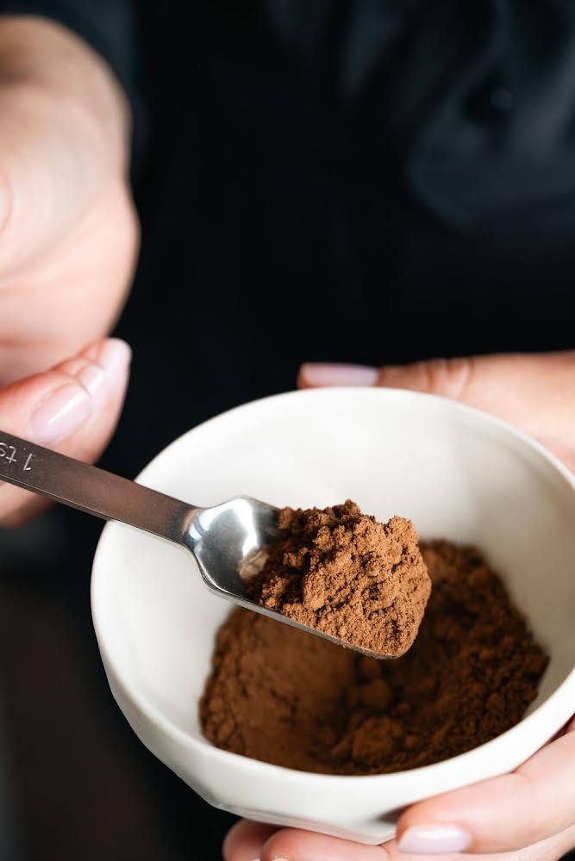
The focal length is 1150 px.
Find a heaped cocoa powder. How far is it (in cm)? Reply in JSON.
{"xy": [378, 696], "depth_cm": 21.2}
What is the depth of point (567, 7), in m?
0.259
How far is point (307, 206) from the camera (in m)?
0.312
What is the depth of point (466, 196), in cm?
28.6
